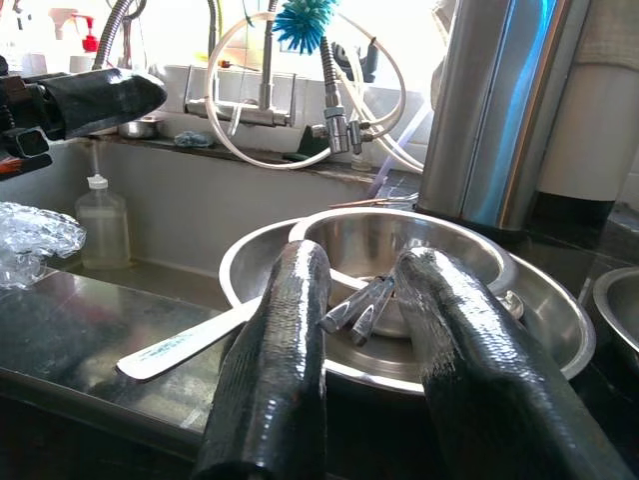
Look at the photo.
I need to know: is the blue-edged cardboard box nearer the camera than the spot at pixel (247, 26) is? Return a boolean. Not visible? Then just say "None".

None

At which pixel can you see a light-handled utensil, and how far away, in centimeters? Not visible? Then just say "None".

(185, 344), 14.2 centimeters

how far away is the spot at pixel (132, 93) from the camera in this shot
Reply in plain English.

The spot at pixel (132, 93) sits about 23.0 centimeters away.

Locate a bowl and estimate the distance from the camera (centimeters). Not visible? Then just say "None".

(400, 241), 25.9 centimeters

